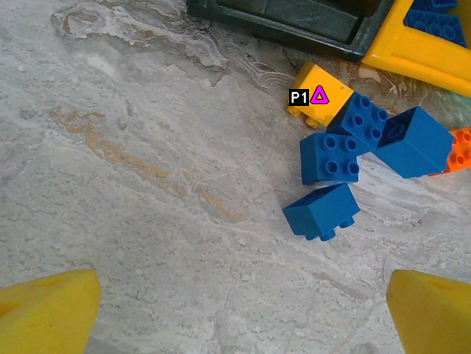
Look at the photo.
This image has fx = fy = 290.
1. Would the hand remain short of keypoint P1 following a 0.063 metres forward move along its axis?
Yes.
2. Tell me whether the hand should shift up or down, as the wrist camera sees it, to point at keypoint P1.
Up.
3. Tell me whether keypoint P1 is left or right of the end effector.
Right.
